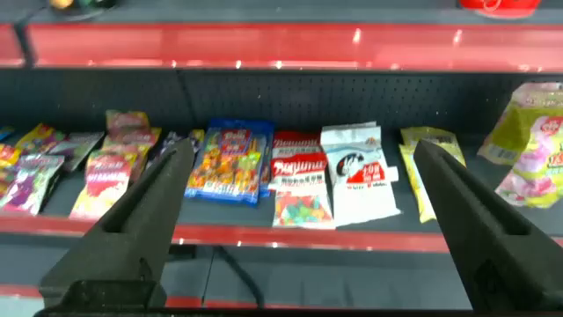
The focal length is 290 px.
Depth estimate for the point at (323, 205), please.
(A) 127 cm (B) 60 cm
B
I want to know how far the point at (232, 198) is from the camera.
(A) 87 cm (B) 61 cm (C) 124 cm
B
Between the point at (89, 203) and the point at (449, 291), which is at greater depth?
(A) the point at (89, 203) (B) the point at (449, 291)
B
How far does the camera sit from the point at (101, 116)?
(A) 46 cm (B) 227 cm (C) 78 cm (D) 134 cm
C
